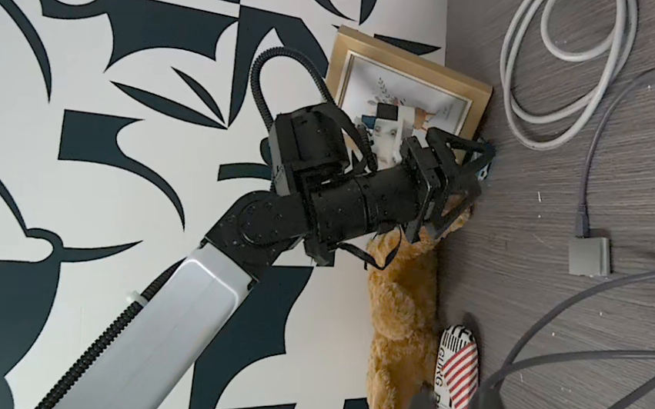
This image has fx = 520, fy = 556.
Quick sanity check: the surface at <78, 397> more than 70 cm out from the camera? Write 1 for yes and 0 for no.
0

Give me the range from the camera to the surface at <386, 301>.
~62.2 cm

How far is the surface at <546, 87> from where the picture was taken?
~47.3 cm

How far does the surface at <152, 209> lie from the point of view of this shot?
~71.2 cm

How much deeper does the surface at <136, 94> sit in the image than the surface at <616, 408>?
~32.7 cm

